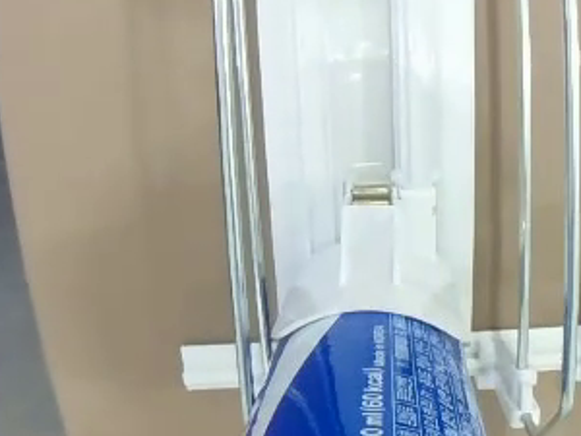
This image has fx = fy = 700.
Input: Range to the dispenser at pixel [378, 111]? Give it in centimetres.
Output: Roughly 21.2 cm.
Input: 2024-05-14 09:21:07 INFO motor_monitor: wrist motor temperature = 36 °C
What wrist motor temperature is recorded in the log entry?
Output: 36 °C
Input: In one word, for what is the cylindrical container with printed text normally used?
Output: Storage
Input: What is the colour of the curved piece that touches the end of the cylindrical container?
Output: The curved piece is white.
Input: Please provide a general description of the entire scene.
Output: A cylindrical container with printed text, mainly blue, rests against a curved white piece on a white track. Shiny metal wires run along both sides of the track, and a brown surface is visible behind them.
